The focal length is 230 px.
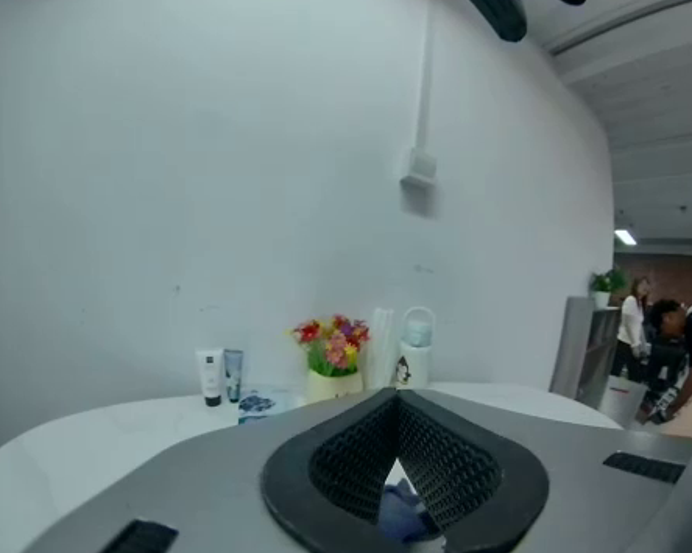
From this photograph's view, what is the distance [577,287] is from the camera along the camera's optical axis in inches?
36.16

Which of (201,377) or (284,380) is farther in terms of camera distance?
(284,380)

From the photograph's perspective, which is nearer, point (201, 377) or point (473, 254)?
point (201, 377)

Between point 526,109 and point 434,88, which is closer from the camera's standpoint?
point 434,88

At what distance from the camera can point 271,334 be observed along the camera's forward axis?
52.6 centimetres

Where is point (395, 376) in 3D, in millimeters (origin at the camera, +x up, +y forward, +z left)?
(-248, 545, -115)

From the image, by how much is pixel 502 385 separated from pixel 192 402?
796 millimetres

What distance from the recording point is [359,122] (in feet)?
1.765

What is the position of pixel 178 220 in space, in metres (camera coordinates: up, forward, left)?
(0.115, 0.456, 0.358)

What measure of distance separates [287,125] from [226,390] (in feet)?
1.931

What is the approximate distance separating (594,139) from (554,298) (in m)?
1.388

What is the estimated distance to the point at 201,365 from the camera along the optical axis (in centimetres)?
41.6

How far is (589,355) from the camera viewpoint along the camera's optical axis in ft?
2.752

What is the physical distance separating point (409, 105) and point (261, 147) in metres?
0.426

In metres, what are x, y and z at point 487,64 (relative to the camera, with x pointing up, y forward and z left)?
(0.872, 0.637, -0.526)

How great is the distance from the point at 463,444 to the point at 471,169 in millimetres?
795

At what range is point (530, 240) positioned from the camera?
75.3 centimetres

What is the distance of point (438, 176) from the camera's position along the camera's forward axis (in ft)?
2.007

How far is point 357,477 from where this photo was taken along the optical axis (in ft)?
0.249

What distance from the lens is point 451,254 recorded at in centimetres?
64.3

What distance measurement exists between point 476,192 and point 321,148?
49.4cm

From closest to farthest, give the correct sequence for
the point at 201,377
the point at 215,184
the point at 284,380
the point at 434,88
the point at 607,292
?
the point at 201,377
the point at 215,184
the point at 284,380
the point at 434,88
the point at 607,292

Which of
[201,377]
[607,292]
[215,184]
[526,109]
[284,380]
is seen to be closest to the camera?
[201,377]
